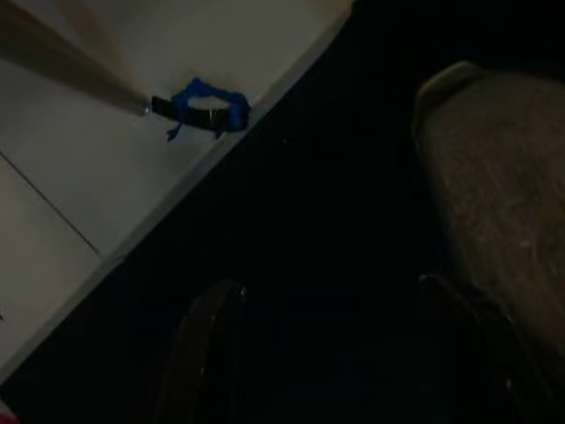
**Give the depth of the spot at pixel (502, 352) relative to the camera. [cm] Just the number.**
7.9

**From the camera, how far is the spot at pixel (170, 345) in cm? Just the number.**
8.2

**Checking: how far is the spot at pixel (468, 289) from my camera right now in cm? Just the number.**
9.5

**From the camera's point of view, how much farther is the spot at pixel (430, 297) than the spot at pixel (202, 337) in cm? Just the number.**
2.2

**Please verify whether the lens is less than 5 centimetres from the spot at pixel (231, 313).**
no

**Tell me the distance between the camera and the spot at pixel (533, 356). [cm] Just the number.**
7.9

